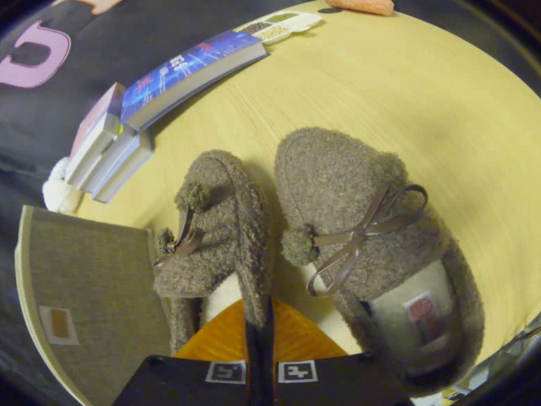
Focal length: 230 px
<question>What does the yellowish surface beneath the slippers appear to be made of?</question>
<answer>Light-coloured wood</answer>
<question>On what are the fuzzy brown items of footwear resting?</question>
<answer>The fuzzy brown items of footwear are resting on the table.</answer>
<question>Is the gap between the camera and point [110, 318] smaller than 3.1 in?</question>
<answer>No</answer>
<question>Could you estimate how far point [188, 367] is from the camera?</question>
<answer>Approximately 2.2 in</answer>
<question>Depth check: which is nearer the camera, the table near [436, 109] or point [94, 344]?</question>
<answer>Point [94, 344]</answer>
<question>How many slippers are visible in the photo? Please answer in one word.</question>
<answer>Two</answer>
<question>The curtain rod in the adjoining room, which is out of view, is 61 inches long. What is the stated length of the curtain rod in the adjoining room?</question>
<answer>The curtain rod is stated to be 61 inches long.</answer>
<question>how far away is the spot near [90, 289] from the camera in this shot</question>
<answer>Approximately 5.8 in</answer>
